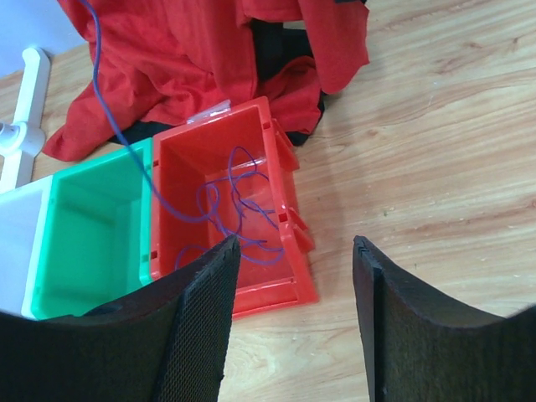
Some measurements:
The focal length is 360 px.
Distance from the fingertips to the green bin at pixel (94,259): 32.0 cm.
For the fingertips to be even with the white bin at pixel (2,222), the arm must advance 16.1 cm.
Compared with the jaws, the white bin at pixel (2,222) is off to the left.
